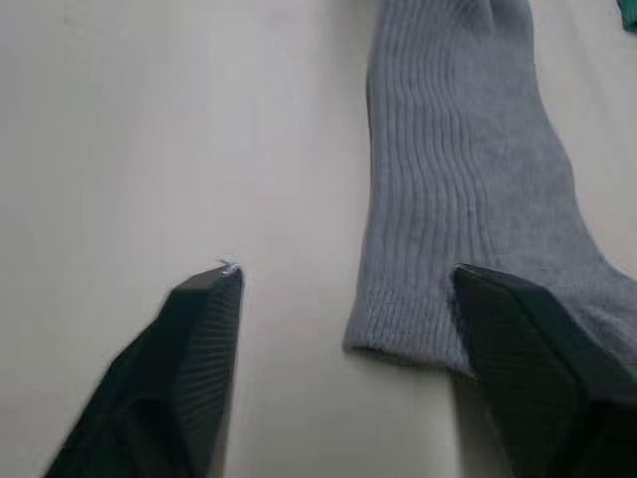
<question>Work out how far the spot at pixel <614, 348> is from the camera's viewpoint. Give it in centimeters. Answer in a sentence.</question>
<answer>In this image, the depth of the spot at pixel <614, 348> is roughly 10.1 centimeters.</answer>
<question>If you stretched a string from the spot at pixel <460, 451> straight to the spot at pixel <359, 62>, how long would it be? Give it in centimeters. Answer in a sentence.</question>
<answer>The direct distance between the spot at pixel <460, 451> and the spot at pixel <359, 62> works out to 14.1 centimeters.</answer>
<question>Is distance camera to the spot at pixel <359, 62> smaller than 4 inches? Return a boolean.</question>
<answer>false</answer>
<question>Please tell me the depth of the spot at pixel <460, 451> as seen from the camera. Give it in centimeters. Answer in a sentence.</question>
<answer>The distance between the lens and the spot at pixel <460, 451> is 10.2 centimeters.</answer>
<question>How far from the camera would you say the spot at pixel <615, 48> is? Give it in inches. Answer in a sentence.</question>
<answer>The camera sees the spot at pixel <615, 48> at a depth of 8.8 inches.</answer>
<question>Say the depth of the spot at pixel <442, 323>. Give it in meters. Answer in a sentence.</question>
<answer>The spot at pixel <442, 323> is at a depth of 0.101 meters.</answer>
